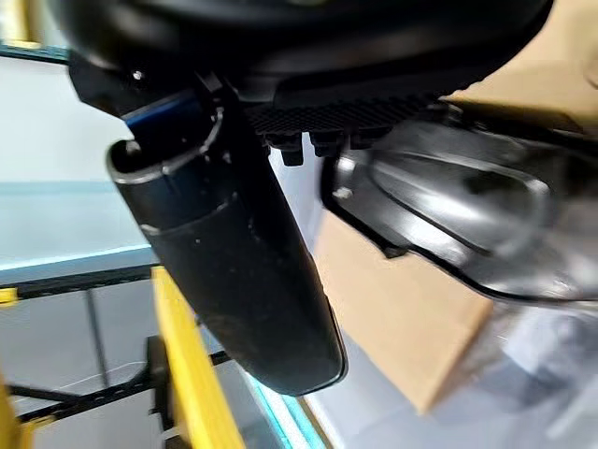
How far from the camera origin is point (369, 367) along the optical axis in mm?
334

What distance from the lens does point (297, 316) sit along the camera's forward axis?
0.250 feet

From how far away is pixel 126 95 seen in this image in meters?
0.05

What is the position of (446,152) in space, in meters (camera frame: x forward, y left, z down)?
(0.214, -0.112, -0.061)

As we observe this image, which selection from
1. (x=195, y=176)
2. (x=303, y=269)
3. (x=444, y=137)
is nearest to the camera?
(x=195, y=176)

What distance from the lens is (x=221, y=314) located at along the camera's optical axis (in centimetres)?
7.2

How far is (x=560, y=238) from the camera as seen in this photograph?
167mm

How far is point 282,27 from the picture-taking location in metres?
0.04

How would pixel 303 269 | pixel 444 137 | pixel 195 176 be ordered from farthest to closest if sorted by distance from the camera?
pixel 444 137
pixel 303 269
pixel 195 176

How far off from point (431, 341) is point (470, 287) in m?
0.08

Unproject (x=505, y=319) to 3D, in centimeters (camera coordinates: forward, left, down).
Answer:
(21.9, -16.1, 6.6)

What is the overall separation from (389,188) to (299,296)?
20.9cm

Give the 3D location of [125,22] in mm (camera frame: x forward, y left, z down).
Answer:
(41, 25, -31)

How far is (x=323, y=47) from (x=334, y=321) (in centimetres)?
7.9

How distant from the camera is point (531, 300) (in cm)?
18.4

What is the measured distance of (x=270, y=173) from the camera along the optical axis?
64 millimetres

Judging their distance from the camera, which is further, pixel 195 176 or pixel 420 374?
pixel 420 374

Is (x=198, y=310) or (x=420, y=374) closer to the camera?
(x=198, y=310)

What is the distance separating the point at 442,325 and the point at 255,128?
0.25 m

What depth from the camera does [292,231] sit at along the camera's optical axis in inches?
2.75

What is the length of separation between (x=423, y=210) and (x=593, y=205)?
0.10 metres

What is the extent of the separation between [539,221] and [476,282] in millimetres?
58

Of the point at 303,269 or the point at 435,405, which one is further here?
the point at 435,405
